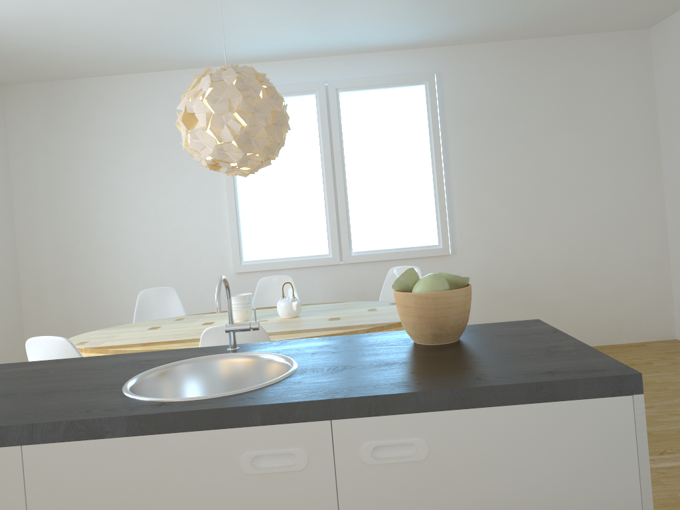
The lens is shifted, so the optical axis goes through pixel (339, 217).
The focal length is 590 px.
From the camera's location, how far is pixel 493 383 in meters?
1.14

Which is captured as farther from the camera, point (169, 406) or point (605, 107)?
point (605, 107)

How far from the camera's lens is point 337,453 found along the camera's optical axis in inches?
44.4

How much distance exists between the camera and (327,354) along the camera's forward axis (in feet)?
4.93

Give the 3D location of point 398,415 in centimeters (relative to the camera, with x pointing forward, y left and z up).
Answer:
(113, -11, -38)

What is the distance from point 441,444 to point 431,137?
13.6 feet

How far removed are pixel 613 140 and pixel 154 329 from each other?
405cm

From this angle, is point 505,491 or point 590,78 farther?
point 590,78

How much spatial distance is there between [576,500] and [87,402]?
1007 mm

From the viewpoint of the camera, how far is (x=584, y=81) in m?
5.10

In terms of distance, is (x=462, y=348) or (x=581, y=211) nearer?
(x=462, y=348)

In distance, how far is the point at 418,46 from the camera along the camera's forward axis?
5.05 metres

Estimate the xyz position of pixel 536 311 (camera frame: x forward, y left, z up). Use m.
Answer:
(5.10, -1.70, -0.81)

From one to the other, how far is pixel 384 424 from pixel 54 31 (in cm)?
382

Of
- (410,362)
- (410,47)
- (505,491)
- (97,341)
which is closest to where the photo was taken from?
(505,491)

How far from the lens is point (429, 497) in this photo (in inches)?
44.4

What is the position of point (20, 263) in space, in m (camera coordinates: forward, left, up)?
(5.14, 2.79, -0.40)

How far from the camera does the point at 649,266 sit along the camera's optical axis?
16.7 feet

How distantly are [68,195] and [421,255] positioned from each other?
3125 mm

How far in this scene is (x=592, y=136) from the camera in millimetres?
5096

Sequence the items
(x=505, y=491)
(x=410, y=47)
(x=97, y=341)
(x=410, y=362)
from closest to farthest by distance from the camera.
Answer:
1. (x=505, y=491)
2. (x=410, y=362)
3. (x=97, y=341)
4. (x=410, y=47)

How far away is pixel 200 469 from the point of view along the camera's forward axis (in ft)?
3.71

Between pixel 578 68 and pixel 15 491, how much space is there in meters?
5.12
